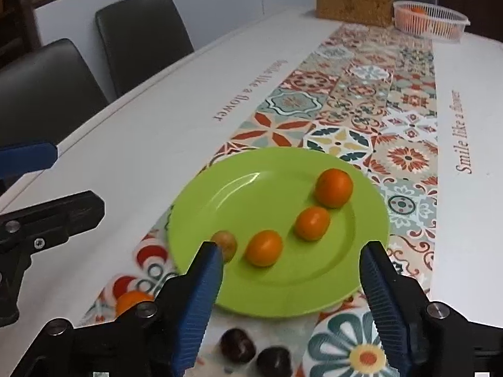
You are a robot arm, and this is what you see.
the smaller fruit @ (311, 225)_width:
3.0 centimetres.
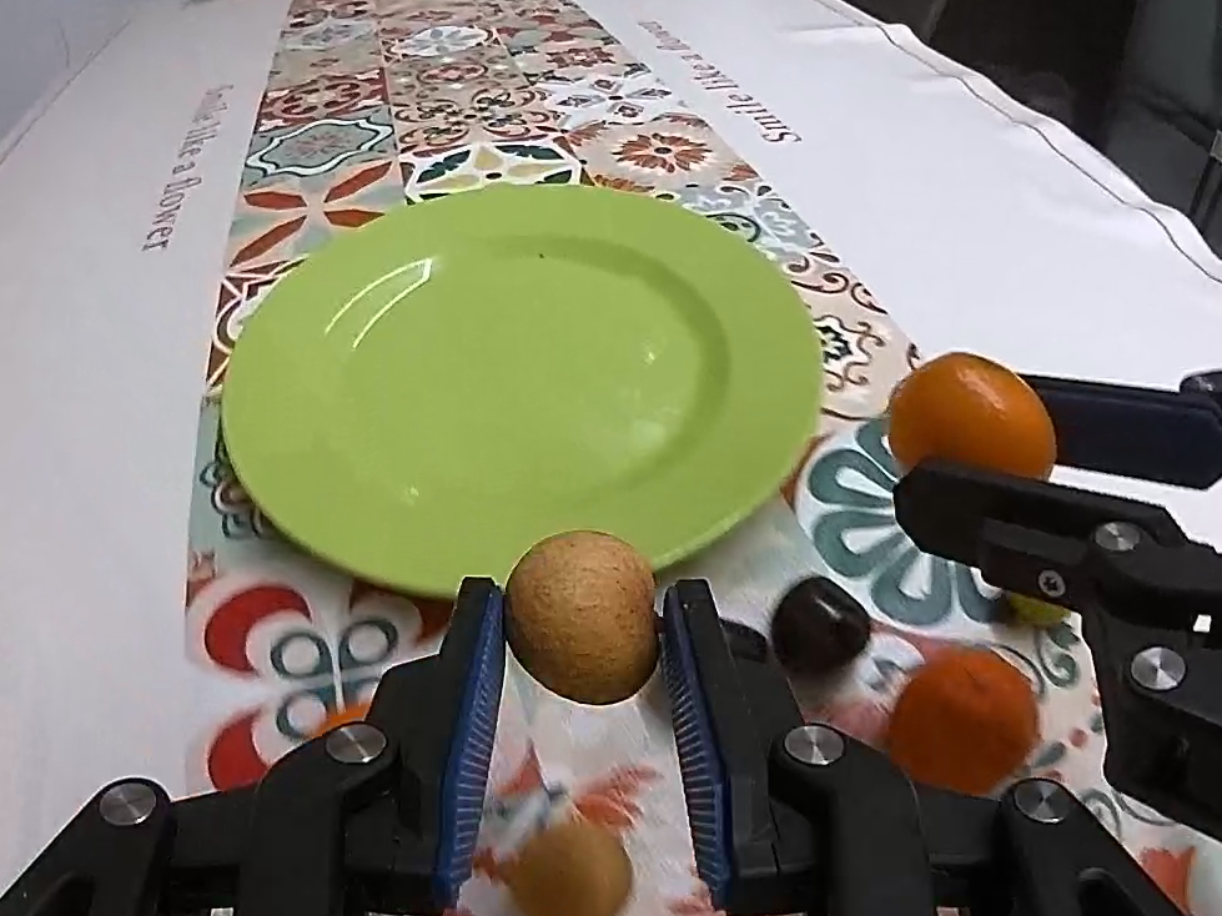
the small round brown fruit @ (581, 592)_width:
2.3 centimetres.
